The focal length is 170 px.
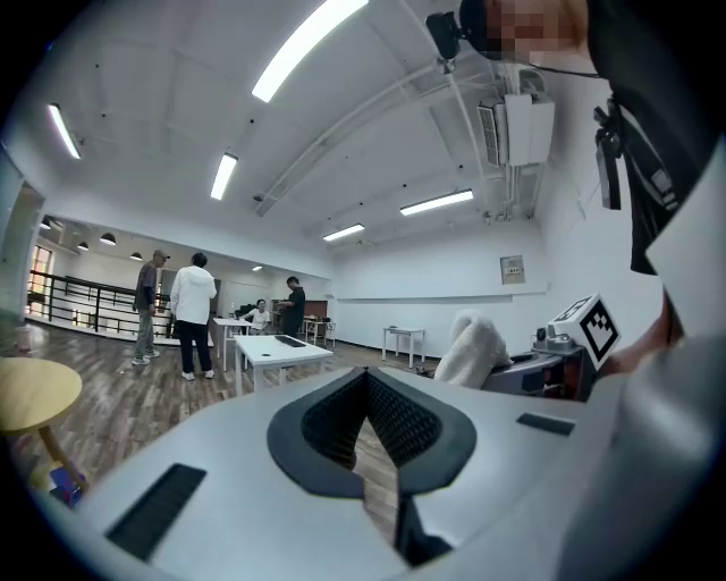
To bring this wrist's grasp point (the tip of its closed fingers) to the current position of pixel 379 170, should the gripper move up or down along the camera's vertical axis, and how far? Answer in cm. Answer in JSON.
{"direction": "up", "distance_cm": 210.3}

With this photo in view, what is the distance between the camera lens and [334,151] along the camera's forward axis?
2.276 m

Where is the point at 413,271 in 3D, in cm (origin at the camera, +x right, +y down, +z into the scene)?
(124.8, -40.4, 415.8)

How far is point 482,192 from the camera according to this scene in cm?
253.9

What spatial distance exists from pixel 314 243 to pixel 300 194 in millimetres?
2069

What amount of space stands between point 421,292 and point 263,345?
3519 millimetres

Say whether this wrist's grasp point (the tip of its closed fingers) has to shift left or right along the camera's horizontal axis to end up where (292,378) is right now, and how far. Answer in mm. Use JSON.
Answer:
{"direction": "left", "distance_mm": 1095}

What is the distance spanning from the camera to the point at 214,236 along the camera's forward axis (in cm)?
310.9

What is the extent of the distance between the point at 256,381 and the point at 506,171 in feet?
12.292

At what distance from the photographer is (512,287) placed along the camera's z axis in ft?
9.066

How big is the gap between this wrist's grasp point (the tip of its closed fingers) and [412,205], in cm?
300.4

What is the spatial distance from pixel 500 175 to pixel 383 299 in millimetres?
3802

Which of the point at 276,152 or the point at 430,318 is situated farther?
the point at 430,318

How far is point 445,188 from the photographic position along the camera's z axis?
9.082 ft

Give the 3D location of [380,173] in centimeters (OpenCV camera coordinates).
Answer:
(30.4, -203.4, 269.1)

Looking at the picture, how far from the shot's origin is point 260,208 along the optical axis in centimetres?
364.3

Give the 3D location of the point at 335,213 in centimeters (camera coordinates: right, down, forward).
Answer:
(-69.2, -182.6, 399.3)

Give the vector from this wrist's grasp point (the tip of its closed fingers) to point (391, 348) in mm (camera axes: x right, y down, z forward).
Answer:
(757, 1584, 4301)

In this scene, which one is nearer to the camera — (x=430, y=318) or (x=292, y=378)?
(x=292, y=378)

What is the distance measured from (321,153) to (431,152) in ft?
5.640

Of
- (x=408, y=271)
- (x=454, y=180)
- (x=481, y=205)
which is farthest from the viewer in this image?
(x=408, y=271)

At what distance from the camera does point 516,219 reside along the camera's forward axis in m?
2.742

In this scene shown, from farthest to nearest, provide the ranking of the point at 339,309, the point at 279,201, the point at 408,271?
the point at 339,309, the point at 408,271, the point at 279,201

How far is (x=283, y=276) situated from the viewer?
5.833m

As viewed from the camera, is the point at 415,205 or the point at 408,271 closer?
the point at 415,205

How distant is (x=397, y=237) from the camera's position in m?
4.535

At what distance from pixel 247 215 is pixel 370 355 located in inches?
185.62
